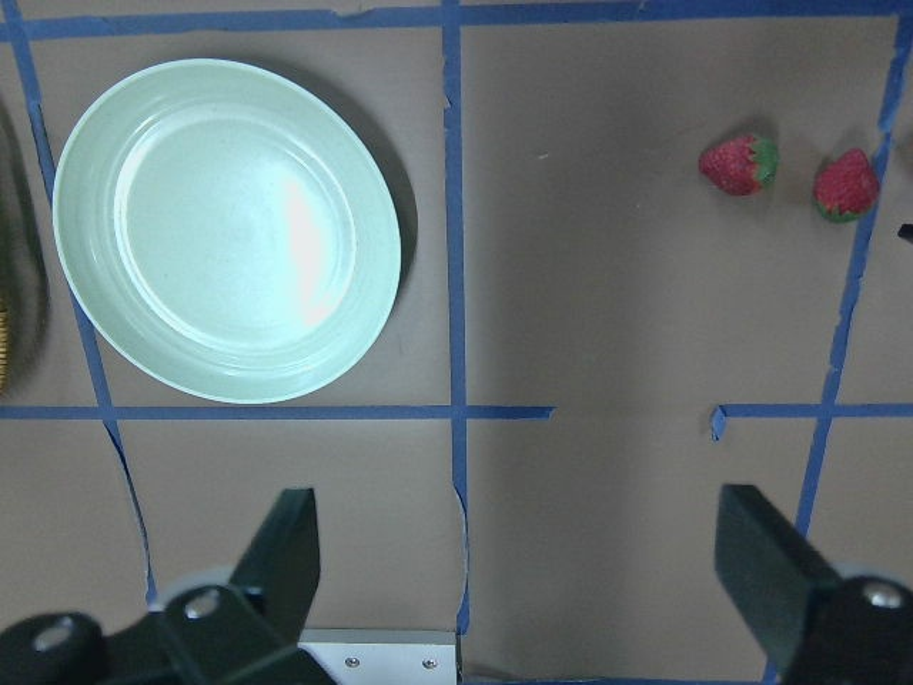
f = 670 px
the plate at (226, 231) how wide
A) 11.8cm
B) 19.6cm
B) 19.6cm
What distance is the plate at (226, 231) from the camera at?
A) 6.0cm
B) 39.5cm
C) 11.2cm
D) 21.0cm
B) 39.5cm
